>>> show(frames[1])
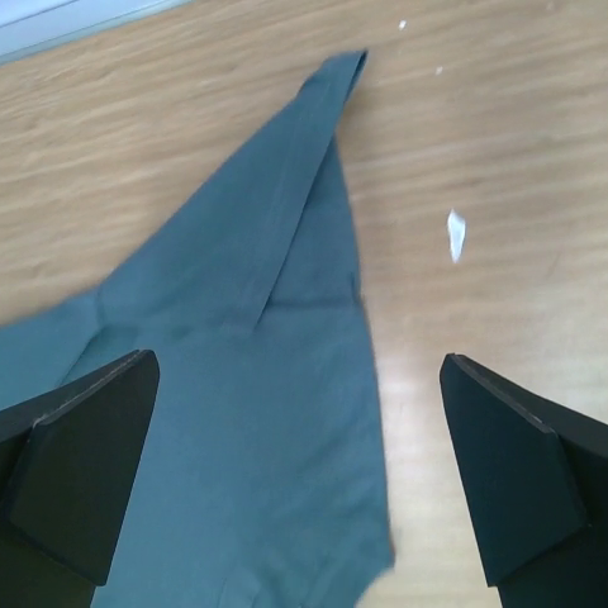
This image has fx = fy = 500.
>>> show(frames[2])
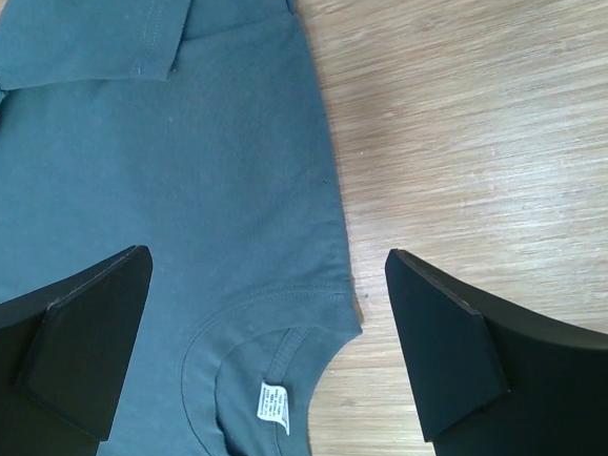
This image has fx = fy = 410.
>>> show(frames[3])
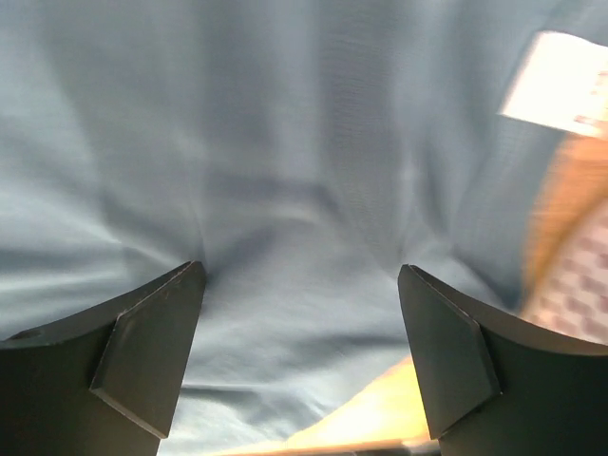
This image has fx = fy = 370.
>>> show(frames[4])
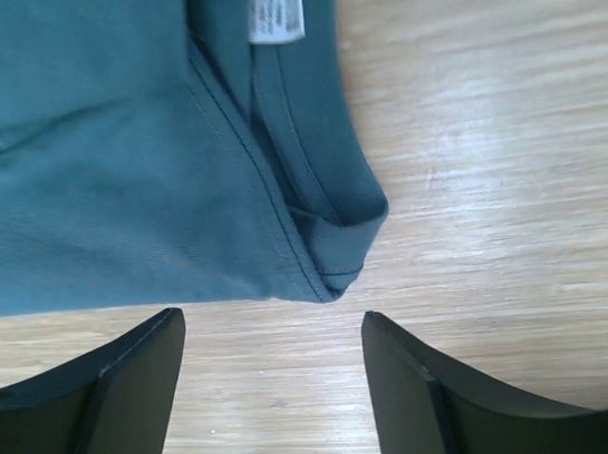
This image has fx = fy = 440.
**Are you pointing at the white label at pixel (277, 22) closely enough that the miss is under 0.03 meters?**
no

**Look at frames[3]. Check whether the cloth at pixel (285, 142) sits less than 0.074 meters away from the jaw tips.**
yes

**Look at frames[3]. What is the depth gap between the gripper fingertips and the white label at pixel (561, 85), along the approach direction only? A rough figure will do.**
about 0.04 meters

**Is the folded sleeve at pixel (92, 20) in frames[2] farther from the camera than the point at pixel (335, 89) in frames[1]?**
no

